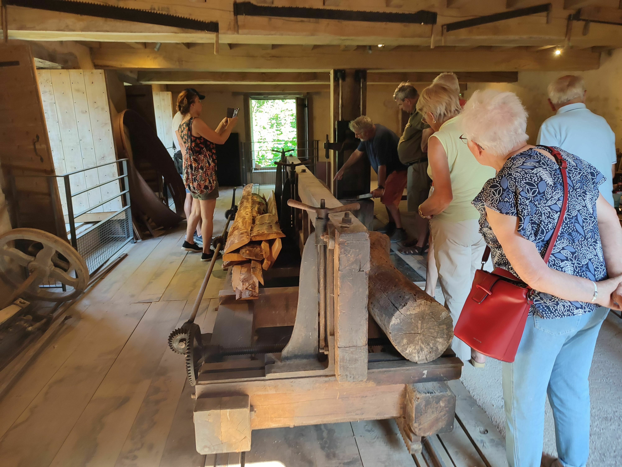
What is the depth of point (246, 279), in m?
2.443
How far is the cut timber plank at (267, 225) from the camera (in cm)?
286.1
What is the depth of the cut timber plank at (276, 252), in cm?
274.4
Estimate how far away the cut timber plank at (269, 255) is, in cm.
273.0
